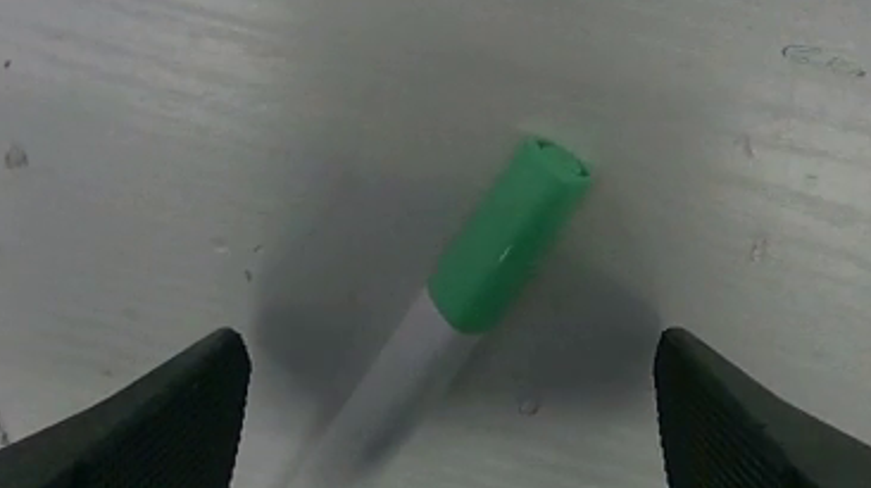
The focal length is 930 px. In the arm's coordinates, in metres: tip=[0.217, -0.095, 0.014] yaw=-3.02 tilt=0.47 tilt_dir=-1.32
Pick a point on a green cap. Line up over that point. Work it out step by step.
Green cap: at (484, 270)
Going straight down, the gripper lands at: (445, 364)
Error right in the image ~ 0.006 m
Error up in the image ~ 0.019 m
Image right, in the arm's axes = (cos(yaw), sin(yaw)) = (cos(-3.02), sin(-3.02)) = (-0.993, -0.121)
Image up, in the arm's axes = (-sin(yaw), cos(yaw)) = (0.121, -0.993)
Move = error right * image right + error up * image up = 0.006 * (-0.993, -0.121) + 0.019 * (0.121, -0.993) = (-0.004, -0.020) m
Goal = tip + move = (0.217, -0.095) + (-0.004, -0.020) = (0.213, -0.115) m
Length of the move = sqrt((-0.004)**2 + (-0.020)**2) = 0.02040 m
Already lined up (within 0.02 m)? 0.02040 >= 0.02, so no
